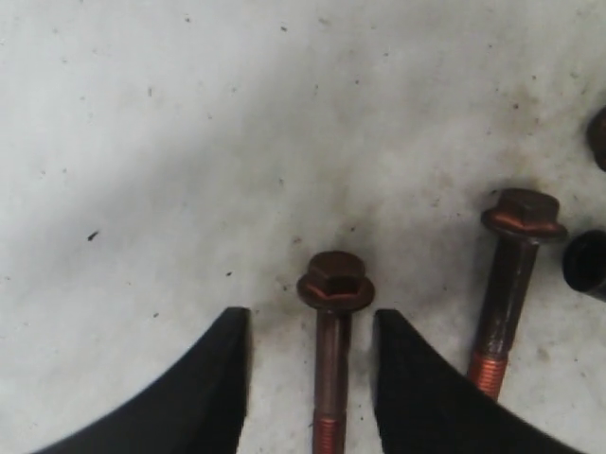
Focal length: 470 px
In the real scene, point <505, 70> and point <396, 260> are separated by 6 cm, point to point.
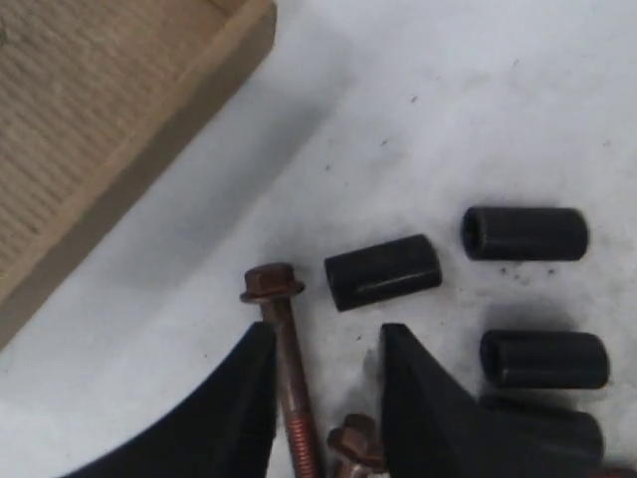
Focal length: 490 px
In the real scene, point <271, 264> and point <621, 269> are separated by 12 cm, point to point.
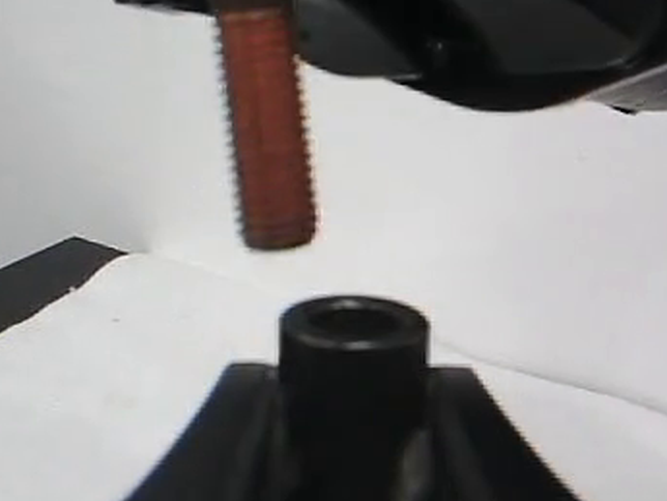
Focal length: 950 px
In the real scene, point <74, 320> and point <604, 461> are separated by 38 cm, point to point.
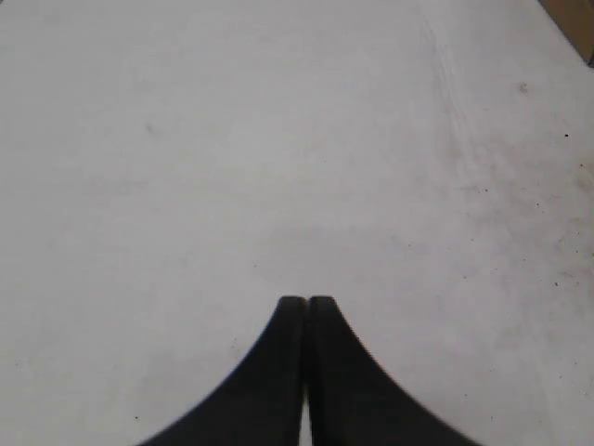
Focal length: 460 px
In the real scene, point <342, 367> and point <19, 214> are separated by 25 cm, point to point.
